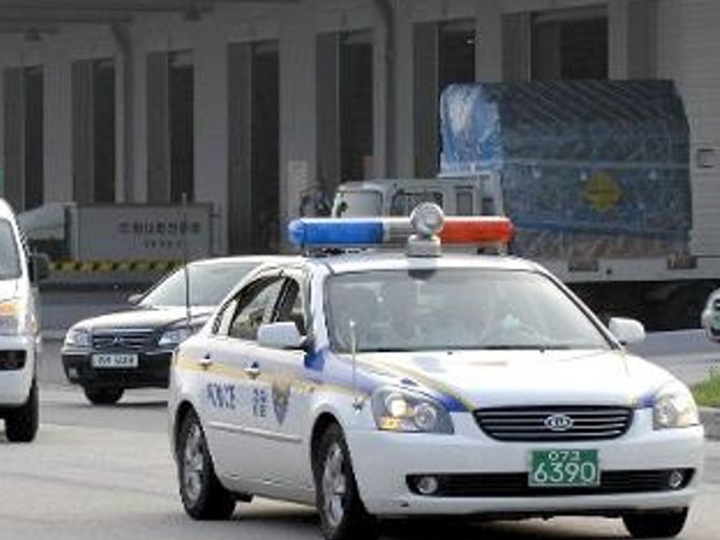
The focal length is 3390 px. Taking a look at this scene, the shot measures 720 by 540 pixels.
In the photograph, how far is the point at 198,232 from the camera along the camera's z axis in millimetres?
58771

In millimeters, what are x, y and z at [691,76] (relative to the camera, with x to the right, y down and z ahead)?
(4817, -2812, 49288)

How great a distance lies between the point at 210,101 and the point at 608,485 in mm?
48420

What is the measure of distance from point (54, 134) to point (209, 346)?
52049mm

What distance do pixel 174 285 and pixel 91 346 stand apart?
1.37m

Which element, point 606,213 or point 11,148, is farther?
point 11,148

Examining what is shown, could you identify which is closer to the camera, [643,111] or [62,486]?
[62,486]

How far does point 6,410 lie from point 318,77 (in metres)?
33.9

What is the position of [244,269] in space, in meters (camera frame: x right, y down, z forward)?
(-1.14, -0.01, 33.27)

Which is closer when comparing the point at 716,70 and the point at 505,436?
the point at 505,436

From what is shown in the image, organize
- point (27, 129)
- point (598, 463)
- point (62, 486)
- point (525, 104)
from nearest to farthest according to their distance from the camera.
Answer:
point (598, 463) < point (62, 486) < point (525, 104) < point (27, 129)

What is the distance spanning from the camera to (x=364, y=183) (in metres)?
43.0

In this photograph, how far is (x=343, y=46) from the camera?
2353 inches

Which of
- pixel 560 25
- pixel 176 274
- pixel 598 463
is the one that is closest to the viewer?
pixel 598 463

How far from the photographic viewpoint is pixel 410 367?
16.1 m

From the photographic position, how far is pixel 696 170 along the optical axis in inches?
1886

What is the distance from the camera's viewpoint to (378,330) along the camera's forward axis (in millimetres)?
16786

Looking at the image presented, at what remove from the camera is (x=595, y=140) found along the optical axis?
144 ft

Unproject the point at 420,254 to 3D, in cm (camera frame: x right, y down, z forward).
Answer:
(31, -8, 1737)

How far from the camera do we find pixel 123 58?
219 feet

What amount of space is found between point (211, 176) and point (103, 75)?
6050mm

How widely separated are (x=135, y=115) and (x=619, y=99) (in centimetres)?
2311

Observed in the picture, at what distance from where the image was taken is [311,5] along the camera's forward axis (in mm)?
59997
